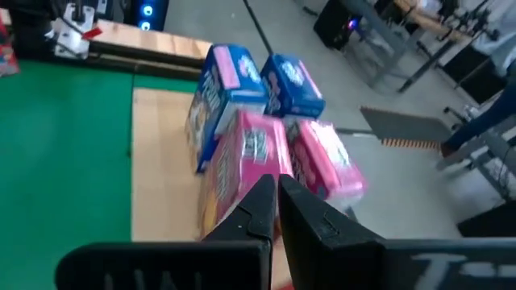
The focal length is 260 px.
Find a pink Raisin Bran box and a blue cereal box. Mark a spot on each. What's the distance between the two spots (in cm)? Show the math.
Pink Raisin Bran box: pixel (326, 172), depth ≈ 19.5 cm
Blue cereal box: pixel (296, 101), depth ≈ 24.3 cm
Gap across the image ≈ 6.3 cm
Depth gap = 24.3 − 19.5 = 4.8 cm
Total distance = √(gap across the image² + depth gap²) = √(6.3² + 4.8²) = 7.9 cm
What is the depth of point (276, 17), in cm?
335.0
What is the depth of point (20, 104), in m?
0.418
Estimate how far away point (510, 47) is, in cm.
328.7
